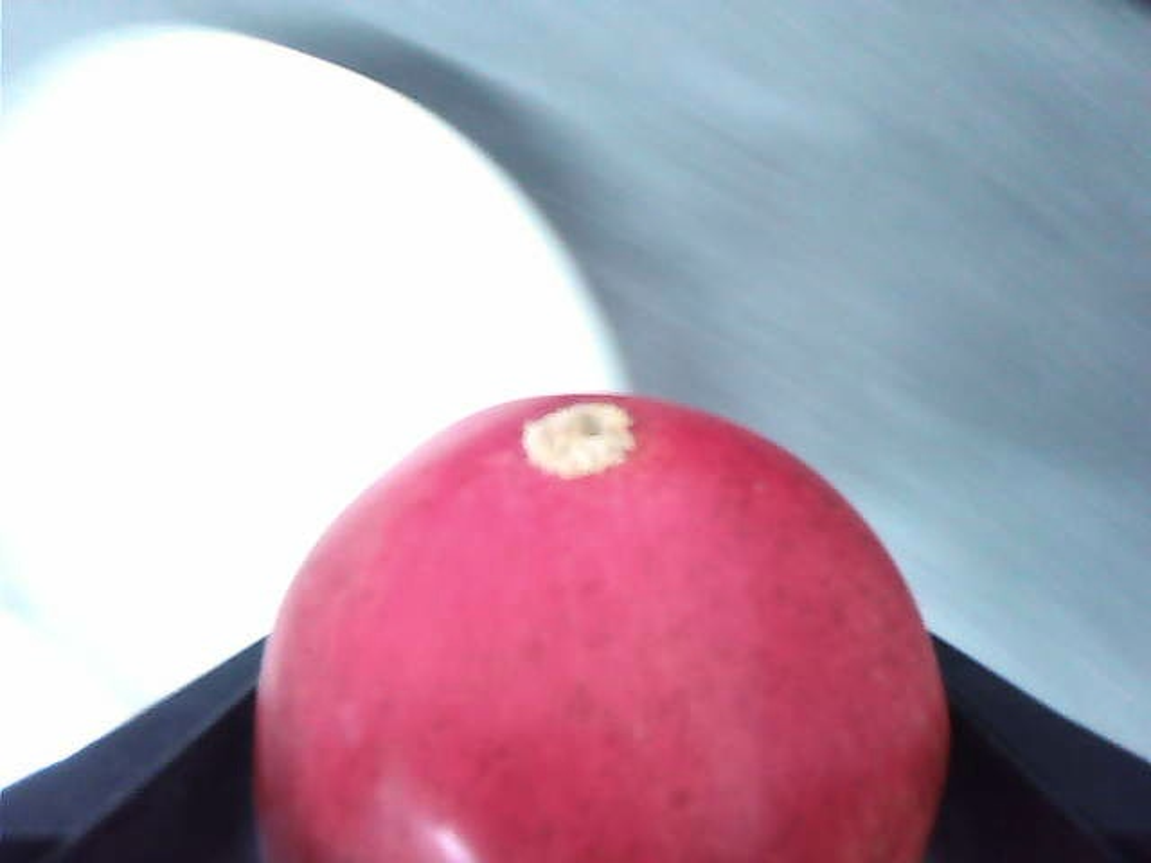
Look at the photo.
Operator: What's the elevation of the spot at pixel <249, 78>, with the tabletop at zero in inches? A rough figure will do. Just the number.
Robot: 1
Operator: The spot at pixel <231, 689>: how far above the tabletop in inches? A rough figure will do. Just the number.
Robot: 5
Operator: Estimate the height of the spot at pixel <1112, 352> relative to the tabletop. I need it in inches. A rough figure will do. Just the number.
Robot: 0
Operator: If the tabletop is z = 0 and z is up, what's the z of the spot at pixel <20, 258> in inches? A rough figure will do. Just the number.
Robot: 1
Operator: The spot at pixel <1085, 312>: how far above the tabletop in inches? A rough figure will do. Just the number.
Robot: 0
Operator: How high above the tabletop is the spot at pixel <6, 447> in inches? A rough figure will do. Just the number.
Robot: 1
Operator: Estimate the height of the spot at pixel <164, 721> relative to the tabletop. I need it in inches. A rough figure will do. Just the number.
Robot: 6
